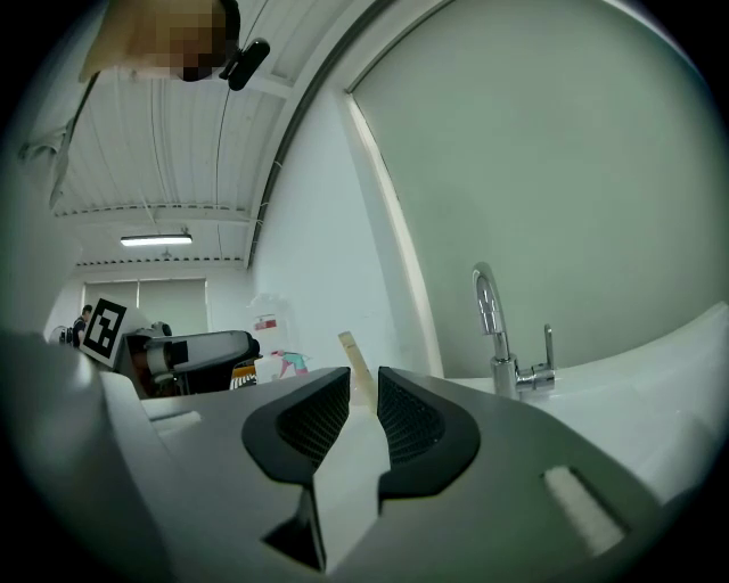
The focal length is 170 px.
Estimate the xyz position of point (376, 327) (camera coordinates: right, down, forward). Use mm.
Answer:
(31, 117, 518)

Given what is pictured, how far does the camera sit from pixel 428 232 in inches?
21.24

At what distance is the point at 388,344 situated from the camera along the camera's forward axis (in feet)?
1.583

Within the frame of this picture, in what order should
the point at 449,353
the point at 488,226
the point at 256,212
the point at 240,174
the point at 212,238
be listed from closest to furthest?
the point at 488,226 → the point at 449,353 → the point at 240,174 → the point at 256,212 → the point at 212,238

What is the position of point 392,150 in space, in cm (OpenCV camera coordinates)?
(11.3, -60.5, 62.6)

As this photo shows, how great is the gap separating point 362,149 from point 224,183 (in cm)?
208.8

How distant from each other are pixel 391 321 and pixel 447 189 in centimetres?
45.3

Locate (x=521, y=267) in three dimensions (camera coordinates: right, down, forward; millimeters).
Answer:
(389, -56, 343)

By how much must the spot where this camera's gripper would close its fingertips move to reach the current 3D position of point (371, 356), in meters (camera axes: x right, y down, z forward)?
(0.025, 0.170, 0.433)

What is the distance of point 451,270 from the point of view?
19.21 inches

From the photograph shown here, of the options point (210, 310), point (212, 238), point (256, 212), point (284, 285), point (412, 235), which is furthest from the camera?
point (210, 310)

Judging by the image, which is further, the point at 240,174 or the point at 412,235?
the point at 240,174

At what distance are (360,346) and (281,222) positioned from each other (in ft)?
4.405

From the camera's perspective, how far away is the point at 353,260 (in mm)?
592

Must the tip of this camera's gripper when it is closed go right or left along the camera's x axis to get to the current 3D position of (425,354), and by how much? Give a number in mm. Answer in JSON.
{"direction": "right", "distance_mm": 194}

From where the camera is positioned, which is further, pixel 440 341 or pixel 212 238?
pixel 212 238

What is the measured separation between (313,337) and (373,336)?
0.498 m

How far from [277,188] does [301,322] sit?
1.546m

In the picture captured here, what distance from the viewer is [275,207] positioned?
1.642m

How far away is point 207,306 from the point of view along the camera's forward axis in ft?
9.743

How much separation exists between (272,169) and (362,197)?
5.788 ft

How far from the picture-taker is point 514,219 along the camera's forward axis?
13.55 inches

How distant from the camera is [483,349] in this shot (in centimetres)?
41.5

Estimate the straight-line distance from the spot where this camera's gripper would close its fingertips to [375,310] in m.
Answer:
0.414

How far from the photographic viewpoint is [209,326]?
2888 mm

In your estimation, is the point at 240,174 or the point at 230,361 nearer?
the point at 230,361

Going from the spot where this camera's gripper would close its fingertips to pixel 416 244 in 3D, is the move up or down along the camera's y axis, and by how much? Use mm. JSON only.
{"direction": "up", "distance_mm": 210}
